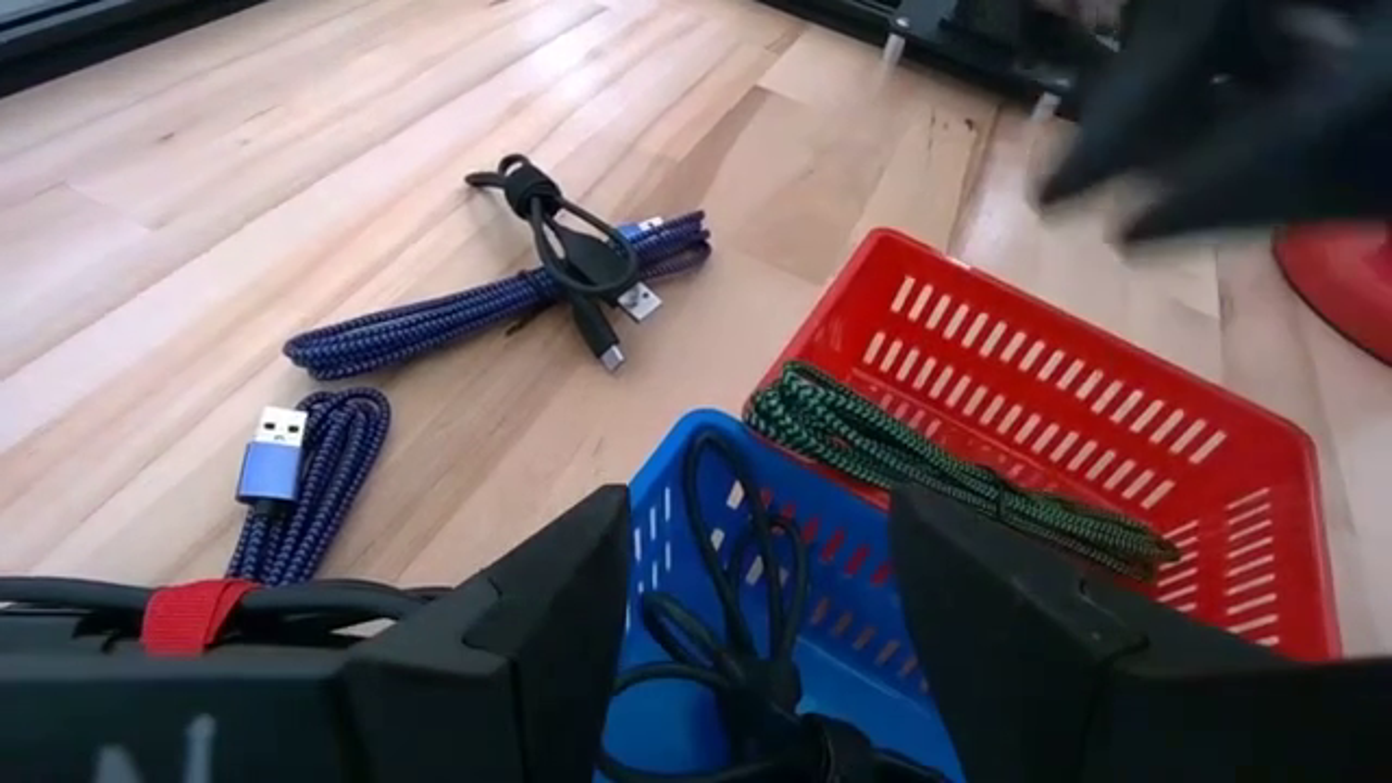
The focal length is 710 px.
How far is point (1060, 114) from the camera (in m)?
0.47
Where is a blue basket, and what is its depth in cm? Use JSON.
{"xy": [858, 662], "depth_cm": 20.2}
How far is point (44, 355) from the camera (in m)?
0.22
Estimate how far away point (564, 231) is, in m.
0.27
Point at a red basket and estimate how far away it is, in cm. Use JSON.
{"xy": [1047, 401], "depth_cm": 24.8}
